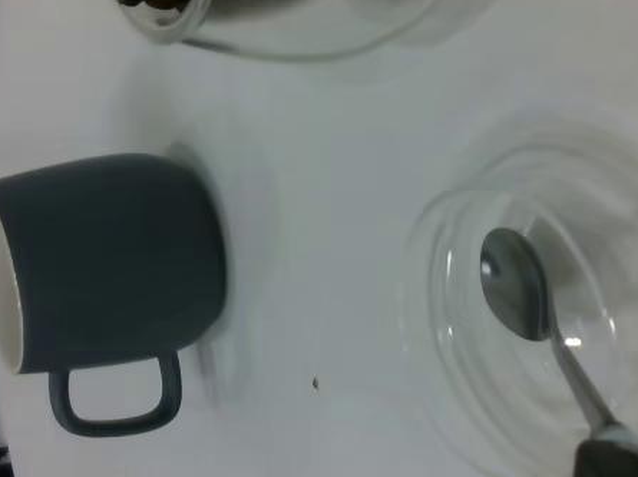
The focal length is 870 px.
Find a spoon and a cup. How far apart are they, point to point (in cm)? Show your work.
Spoon: pixel (513, 280), depth ~ 21.1 cm
Cup: pixel (99, 251), depth ~ 34.7 cm
Gap across the image ~ 13.5 cm
Depth gap = 34.7 - 21.1 = 13.6 cm
Distance = sqrt(gap across the image**2 + depth gap**2) = sqrt(13.5**2 + 13.6**2) = 19.2 cm
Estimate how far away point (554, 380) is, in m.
0.221
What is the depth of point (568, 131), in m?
0.209
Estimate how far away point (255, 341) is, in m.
0.370
